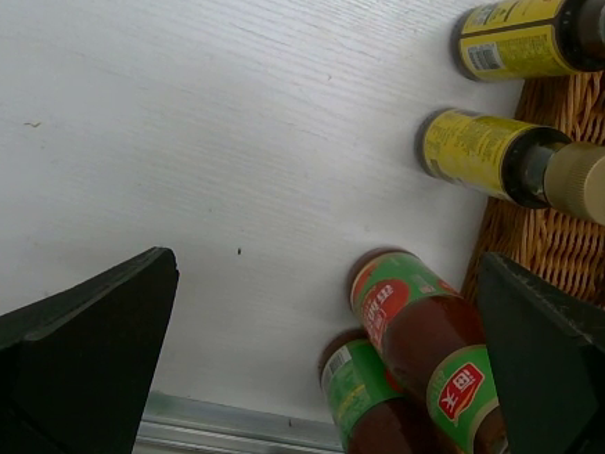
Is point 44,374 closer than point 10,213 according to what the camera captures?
Yes

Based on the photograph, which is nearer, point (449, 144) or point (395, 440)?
point (395, 440)

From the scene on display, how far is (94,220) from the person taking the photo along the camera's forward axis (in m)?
0.308

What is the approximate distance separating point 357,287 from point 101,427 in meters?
0.216

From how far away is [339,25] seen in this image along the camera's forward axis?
30.0cm

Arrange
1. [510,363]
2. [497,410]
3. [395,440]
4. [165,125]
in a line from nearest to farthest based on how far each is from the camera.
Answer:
[510,363]
[497,410]
[395,440]
[165,125]

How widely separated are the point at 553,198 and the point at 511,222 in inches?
4.34

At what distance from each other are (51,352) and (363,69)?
0.832 ft

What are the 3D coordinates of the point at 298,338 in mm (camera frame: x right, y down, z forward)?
(-2, 69, 345)

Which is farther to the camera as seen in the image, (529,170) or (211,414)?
(211,414)

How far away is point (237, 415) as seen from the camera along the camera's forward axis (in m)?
0.360

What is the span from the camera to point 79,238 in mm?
309

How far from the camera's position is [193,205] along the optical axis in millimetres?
314

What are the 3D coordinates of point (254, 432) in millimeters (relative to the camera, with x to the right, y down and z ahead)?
(-31, 135, 367)

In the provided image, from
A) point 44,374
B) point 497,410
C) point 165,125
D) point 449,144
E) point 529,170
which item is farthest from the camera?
point 165,125

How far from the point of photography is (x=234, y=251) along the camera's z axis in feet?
1.063

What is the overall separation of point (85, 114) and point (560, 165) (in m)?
0.235

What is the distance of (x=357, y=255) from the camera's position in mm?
336

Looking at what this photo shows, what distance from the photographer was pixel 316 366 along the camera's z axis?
1.155 ft

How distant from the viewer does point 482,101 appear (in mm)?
324

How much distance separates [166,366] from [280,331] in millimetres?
70

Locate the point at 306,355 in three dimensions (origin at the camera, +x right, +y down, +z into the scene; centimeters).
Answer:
(0.3, 8.1, 34.9)

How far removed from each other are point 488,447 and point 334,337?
0.171 meters
